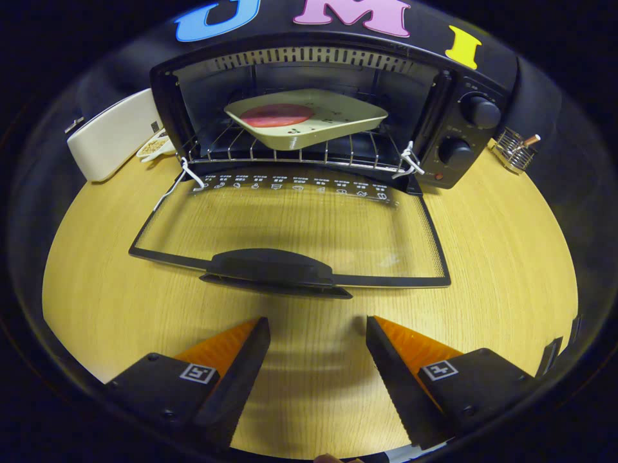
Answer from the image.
Query: How far from the camera would you say the surface at column 197, row 305 is?
a. 7 inches
b. 19 inches
c. 11 inches
Result: a
Query: Along the viewing direction, how far away is the black toaster oven at column 463, row 128?
a. 12 inches
b. 5 inches
Result: b
Query: What distance separates the surface at column 389, row 152 from the camera?
a. 2 inches
b. 4 inches
c. 1 inch
d. 8 inches
Result: d
Query: What depth would a depth sensor at the camera report for the surface at column 487, row 245?
a. 4 inches
b. 2 inches
c. 8 inches
d. 1 inch
Result: c
Query: For the surface at column 159, row 348 and the surface at column 468, row 233, which is farther from the camera?
a. the surface at column 468, row 233
b. the surface at column 159, row 348
Result: a
Query: Camera distance of the surface at column 194, row 294?
a. 28 inches
b. 11 inches
c. 7 inches
d. 18 inches
Result: c
